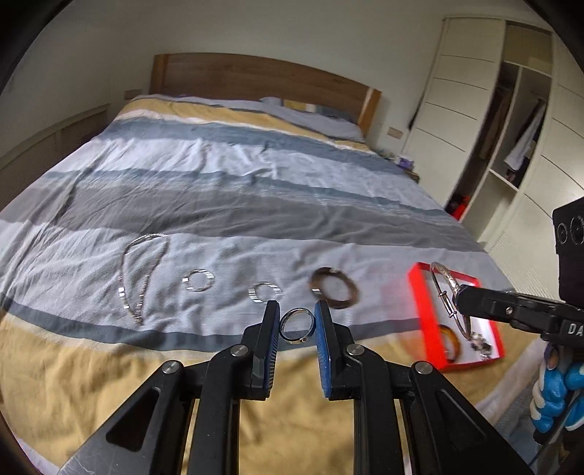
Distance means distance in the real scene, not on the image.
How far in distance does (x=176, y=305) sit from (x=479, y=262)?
803 mm

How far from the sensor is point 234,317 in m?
0.26

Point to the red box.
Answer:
(491, 342)

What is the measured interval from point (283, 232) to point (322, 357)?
0.34 metres

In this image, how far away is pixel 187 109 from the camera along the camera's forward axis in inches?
39.93

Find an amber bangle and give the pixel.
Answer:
[453,340]

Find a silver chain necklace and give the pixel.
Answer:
(141, 278)

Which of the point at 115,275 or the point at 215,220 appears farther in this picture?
the point at 215,220

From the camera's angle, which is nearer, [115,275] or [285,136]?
[115,275]

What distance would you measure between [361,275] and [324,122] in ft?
4.53

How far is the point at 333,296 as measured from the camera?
0.33 metres

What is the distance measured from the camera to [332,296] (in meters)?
0.33

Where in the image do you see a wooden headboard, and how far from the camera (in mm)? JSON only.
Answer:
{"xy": [256, 80], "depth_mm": 1311}

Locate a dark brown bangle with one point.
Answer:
[334,289]

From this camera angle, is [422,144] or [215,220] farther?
[422,144]

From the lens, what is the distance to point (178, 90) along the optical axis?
1205 mm

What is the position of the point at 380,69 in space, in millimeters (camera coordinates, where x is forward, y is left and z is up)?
(1387, -718, 1558)

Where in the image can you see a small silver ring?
(298, 325)

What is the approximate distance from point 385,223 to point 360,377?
1.801 ft

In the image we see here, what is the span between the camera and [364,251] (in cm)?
43.5

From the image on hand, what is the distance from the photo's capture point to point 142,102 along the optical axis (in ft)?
2.94

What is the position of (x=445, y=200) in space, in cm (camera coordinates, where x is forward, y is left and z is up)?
(148.8, -117.9, 38.9)

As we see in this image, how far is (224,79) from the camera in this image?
4.095 feet
